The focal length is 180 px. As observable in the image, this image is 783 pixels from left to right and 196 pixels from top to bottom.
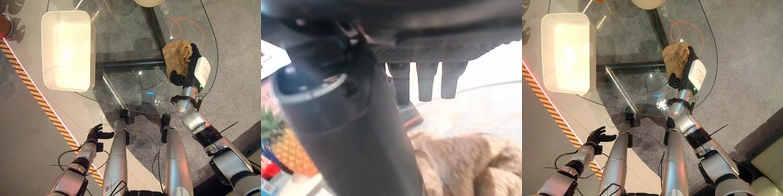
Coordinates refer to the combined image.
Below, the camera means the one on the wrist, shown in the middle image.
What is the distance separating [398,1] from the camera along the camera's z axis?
0.05 metres

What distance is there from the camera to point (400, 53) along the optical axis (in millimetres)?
69

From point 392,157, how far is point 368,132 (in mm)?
16

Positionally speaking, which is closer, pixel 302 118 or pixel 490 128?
pixel 302 118

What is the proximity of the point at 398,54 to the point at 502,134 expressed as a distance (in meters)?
0.18

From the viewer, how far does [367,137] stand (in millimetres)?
62

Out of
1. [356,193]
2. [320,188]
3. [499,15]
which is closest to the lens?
[499,15]

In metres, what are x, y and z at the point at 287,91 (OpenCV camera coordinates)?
(-0.030, -0.002, 0.058)

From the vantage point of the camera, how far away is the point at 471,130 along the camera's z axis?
23.2cm

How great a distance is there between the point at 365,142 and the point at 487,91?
0.851ft

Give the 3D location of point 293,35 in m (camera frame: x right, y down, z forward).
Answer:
(-0.028, -0.018, 0.057)

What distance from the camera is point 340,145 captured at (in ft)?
0.20

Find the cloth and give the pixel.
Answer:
[482,192]

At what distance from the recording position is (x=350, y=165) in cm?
6.6

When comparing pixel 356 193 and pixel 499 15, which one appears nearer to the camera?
pixel 499 15

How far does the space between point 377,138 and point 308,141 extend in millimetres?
22

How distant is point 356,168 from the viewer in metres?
0.07

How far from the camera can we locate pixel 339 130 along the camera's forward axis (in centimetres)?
5.9
